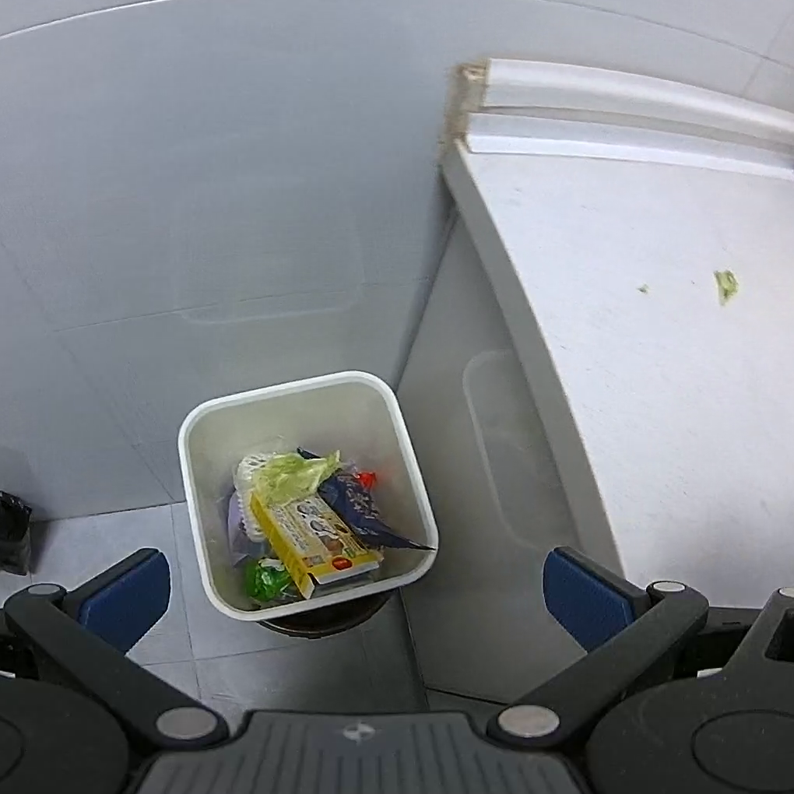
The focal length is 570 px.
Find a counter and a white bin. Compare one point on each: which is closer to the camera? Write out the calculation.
Counter: pixel (711, 434), depth ≈ 26.8 cm
White bin: pixel (198, 497), depth ≈ 48.0 cm
Compare the depths: 26.8 < 48.0
Closer to the camera: counter
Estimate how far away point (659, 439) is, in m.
0.26
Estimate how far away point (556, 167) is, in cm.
33.1
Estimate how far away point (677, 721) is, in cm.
5.2
